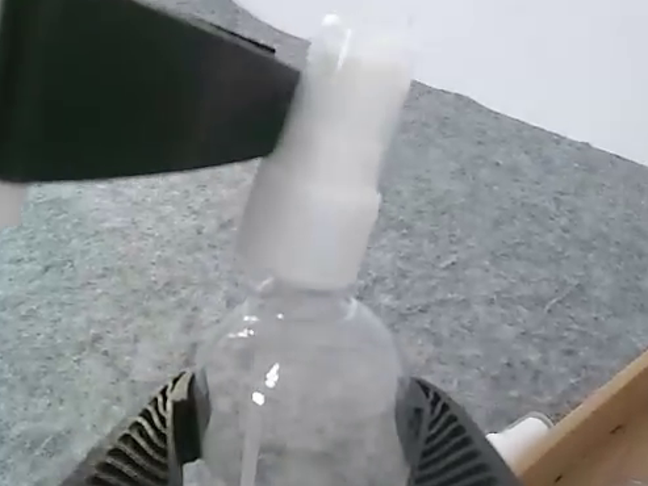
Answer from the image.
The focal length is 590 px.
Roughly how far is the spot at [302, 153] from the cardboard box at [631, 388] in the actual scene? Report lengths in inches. 7.7
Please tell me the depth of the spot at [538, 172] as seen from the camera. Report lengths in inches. 17.1
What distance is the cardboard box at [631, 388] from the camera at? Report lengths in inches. 9.2
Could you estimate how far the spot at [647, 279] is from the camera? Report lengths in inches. 13.7
